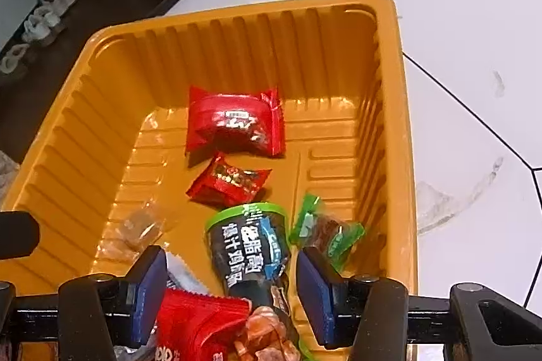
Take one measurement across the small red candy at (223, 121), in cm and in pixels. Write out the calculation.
Physical span ~ 6.1 cm
Edge pixels: (188, 120), (283, 123)
Span in the image = sqrt((283 - 188)**2 + (123 - 120)**2) = 95 px
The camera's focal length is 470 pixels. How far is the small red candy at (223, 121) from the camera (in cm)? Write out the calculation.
Depth = focal length * physical span / span in the image = 470 * 6.1 / 95 = 30.2 cm
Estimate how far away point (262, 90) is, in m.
0.331
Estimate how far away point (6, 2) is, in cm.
208.1
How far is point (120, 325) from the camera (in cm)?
9.2
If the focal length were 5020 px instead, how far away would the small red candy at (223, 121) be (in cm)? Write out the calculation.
Depth = focal length * physical span / span in the image = 5020 * 6.1 / 95 = 322.3 cm
